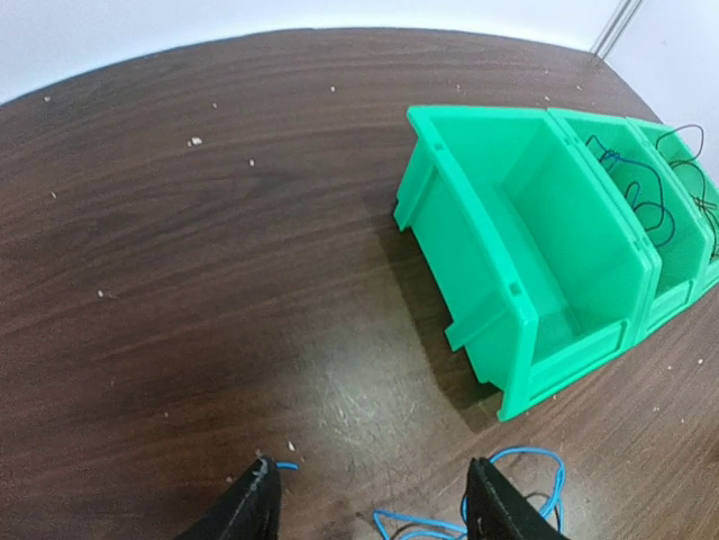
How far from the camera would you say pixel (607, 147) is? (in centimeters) 29.3 cm
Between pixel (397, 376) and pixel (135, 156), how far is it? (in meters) 0.257 m
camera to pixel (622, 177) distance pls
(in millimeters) 296 mm
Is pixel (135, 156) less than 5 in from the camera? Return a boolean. False
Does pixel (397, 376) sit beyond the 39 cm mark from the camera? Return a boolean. False
